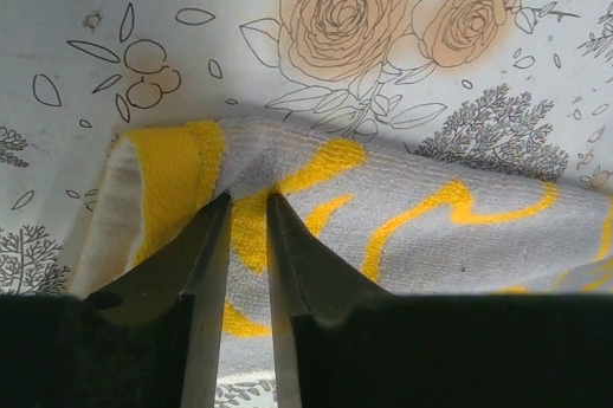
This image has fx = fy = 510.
The side of the gripper that the towel at x=446, y=227 is on is the right.
To be level with the towel at x=446, y=227, the gripper must still advance 0.7 in.
